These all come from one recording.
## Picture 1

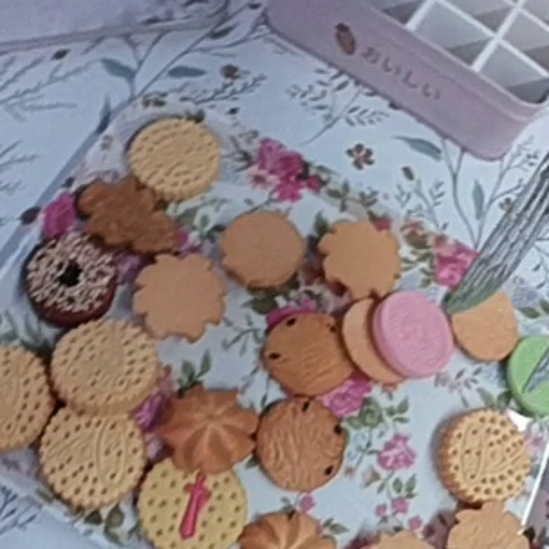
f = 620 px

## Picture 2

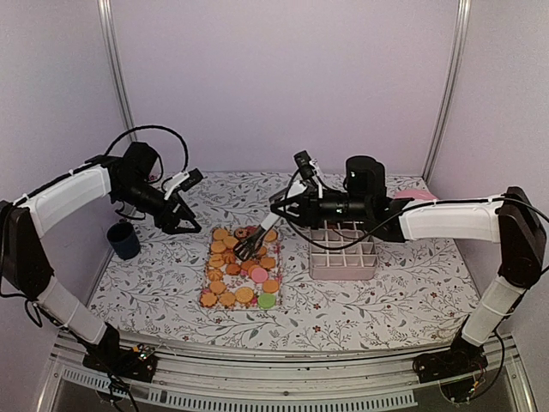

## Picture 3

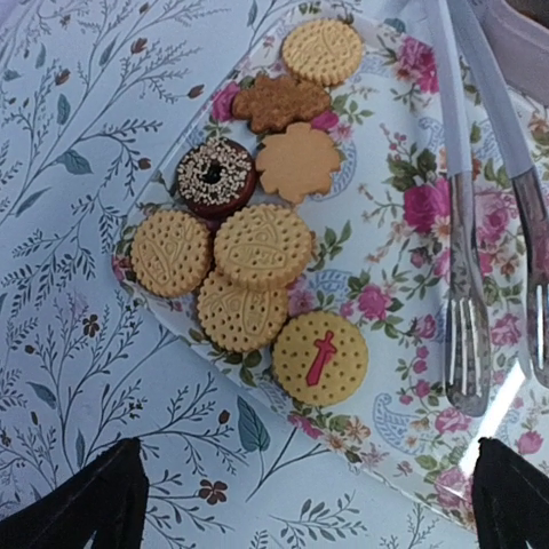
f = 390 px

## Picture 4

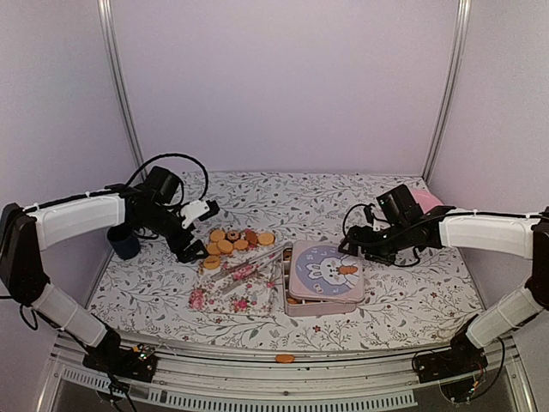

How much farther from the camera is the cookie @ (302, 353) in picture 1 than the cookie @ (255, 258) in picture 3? 10.2 centimetres
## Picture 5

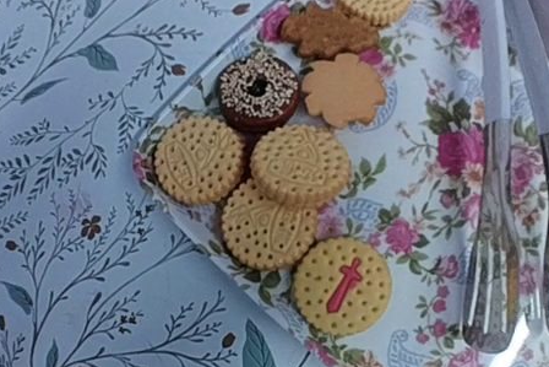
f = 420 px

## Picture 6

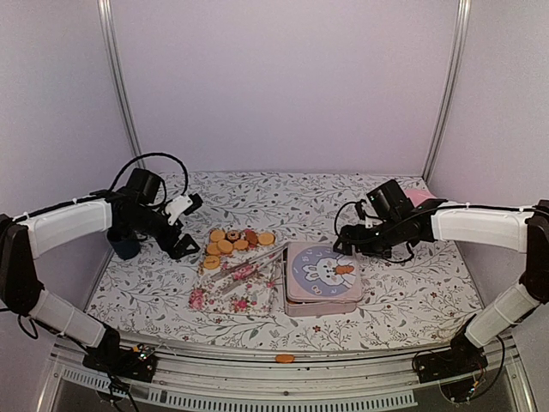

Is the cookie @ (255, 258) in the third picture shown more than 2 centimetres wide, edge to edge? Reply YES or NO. YES
